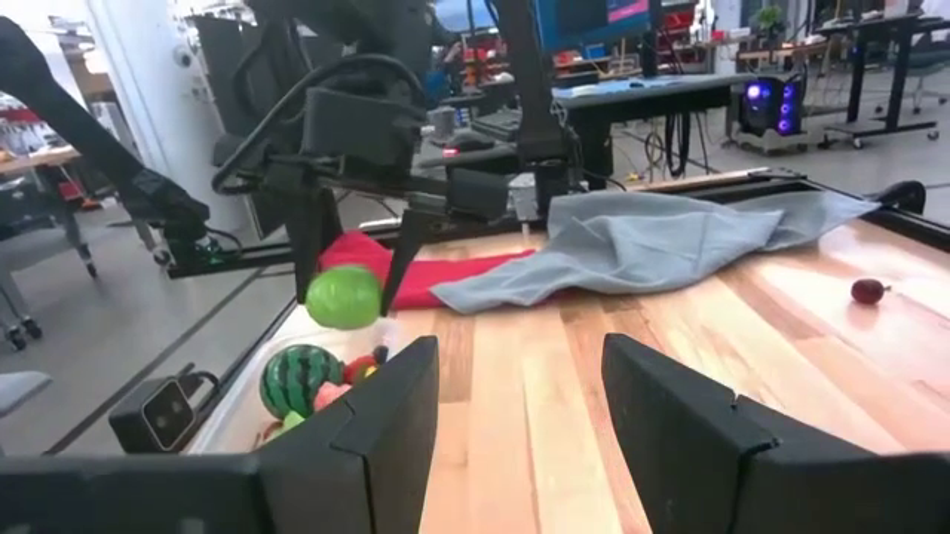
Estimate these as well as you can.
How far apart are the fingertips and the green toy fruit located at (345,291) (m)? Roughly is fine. 0.21 metres.
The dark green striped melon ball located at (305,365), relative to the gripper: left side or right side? Left.
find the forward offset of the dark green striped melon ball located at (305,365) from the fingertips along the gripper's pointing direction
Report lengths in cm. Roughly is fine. 21 centimetres.
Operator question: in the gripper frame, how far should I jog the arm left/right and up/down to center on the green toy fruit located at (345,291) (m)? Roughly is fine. Left by 0.09 metres and down by 0.06 metres.
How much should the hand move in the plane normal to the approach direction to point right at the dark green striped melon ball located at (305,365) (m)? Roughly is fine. Left by 0.14 metres and down by 0.14 metres.
